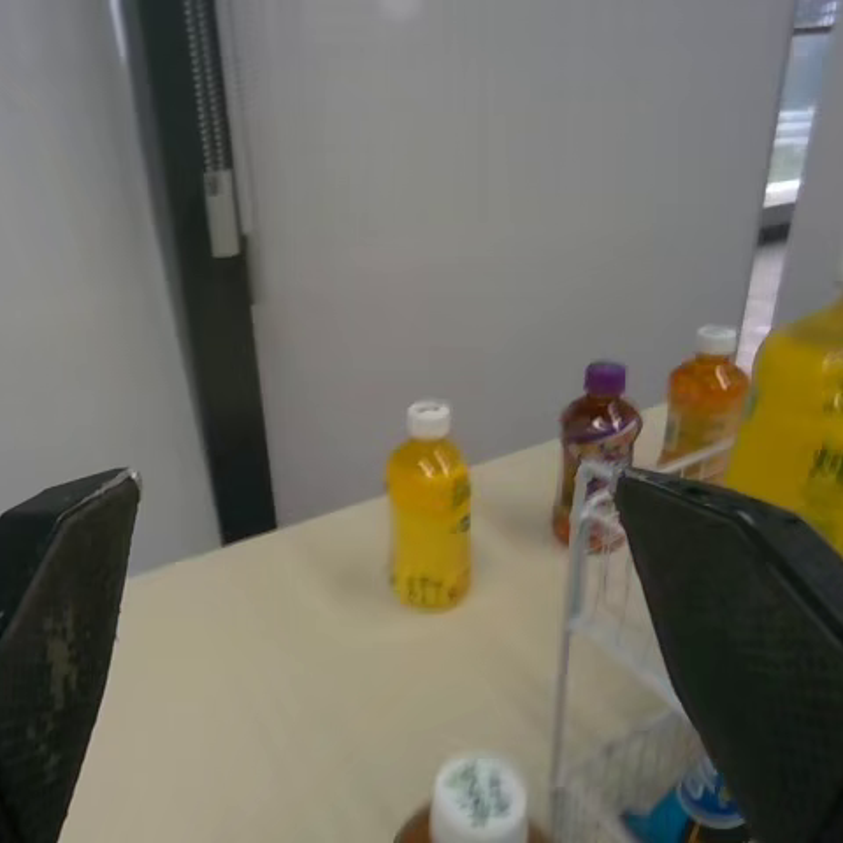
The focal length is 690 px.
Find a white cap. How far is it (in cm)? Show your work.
Location: (478, 806)
Endpoints: (432, 798), (525, 798)
Apparent span = 525 - 432 = 93 px
Actual span ~ 2.8 cm
Distance = focal length * actual span / apparent span = 690 * 2.8 / 93 = 20.8 cm
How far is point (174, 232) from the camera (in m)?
0.66
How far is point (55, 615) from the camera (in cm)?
7.0
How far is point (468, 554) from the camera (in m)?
0.51
